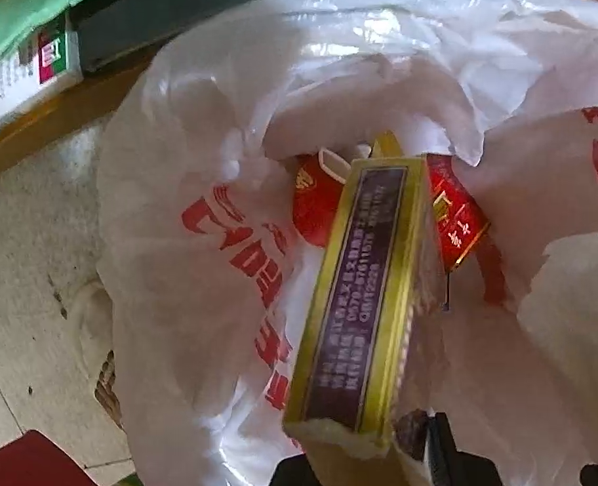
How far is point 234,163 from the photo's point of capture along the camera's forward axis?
17.4 centimetres

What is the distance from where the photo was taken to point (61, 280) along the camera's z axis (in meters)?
0.355

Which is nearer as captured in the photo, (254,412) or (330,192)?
(254,412)

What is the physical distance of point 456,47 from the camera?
11.8cm

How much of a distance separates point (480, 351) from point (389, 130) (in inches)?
6.44

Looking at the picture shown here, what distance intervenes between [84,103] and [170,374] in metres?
0.138

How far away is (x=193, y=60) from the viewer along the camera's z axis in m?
0.106

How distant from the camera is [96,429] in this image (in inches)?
15.09

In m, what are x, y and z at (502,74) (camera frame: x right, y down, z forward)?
(0.086, -0.082, 0.156)

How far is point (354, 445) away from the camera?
0.061 metres

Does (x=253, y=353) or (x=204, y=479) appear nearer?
(x=204, y=479)

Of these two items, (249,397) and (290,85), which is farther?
(249,397)

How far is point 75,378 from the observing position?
372 millimetres

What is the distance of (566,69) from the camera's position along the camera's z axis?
0.138m

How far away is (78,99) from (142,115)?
0.085 meters

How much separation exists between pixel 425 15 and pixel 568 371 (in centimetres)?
10.9

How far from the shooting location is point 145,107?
0.111 metres

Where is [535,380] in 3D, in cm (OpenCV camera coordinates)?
(14.4, 8.1, 20.6)

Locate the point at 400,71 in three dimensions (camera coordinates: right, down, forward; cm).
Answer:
(3.4, -6.5, 13.7)

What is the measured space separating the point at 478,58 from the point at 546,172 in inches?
4.39

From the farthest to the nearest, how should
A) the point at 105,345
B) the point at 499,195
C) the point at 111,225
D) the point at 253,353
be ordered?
the point at 105,345
the point at 499,195
the point at 253,353
the point at 111,225

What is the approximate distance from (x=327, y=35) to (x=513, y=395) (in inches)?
8.51

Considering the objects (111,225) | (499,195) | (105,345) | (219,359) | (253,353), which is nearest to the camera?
(111,225)
